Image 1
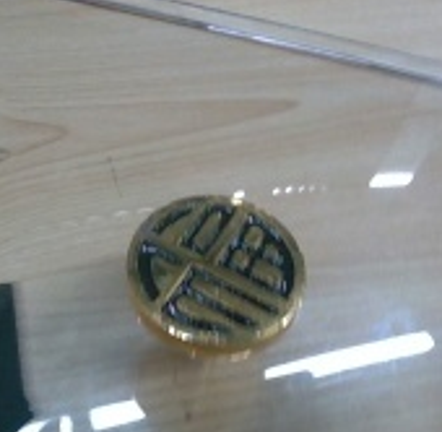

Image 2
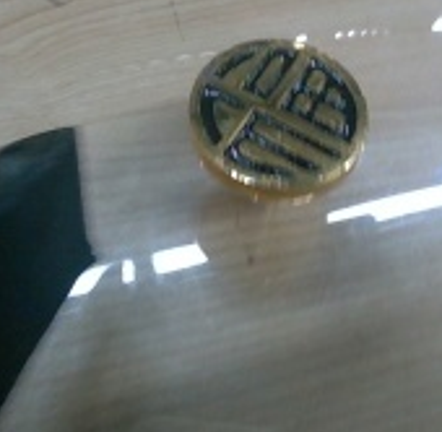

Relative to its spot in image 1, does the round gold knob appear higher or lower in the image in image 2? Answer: higher
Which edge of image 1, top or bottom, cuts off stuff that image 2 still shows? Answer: bottom
